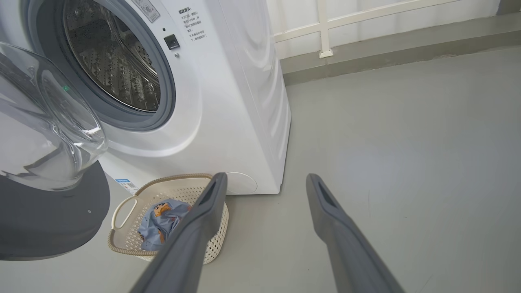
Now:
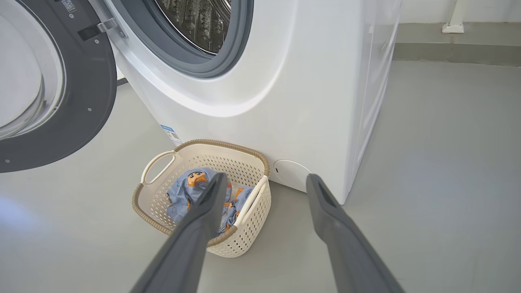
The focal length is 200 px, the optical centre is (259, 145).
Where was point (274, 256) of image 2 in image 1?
[239, 248]
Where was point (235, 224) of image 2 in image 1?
hidden
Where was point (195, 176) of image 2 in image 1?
[160, 207]
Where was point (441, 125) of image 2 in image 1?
[330, 121]
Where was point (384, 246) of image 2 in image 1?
[309, 210]
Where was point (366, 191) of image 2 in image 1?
[291, 179]
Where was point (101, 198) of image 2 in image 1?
[68, 267]
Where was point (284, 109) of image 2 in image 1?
[212, 136]
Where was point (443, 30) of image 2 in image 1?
[320, 56]
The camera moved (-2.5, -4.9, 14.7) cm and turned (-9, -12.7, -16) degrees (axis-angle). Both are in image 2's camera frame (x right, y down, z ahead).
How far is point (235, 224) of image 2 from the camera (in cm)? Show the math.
Same point in image 1: hidden, so can't triangulate
Depth ≈ 29.9 cm
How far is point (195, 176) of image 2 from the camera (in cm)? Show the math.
Same point in image 1: (160, 207)
Lens distortion: small
Corrected for the turn = (160, 207) rotated by (9, 12.7, 16) degrees = (204, 150)
Disparity in y = 150 - 176 = -26 px
Pixels from centre = 150 - 145 = 5 px
Depth = (focal length · move down - pixels from centre · move ahead) / disparity = (200 · (-4.9) - 5 · 14.7) / (-26) = (-980 - 73.5) / (-26) = -1053.5 / (-26) = 40.5 cm
